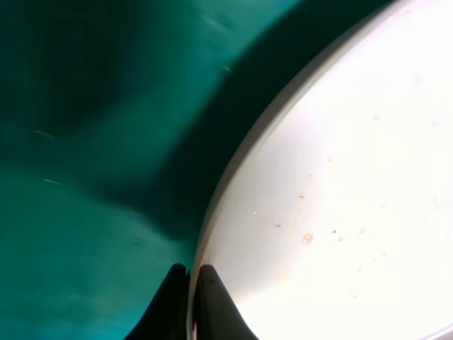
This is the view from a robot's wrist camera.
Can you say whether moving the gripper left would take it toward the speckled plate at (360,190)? Nope.
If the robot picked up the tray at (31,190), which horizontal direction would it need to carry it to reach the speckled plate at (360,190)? Right.
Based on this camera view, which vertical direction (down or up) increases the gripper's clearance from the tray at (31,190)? Down.
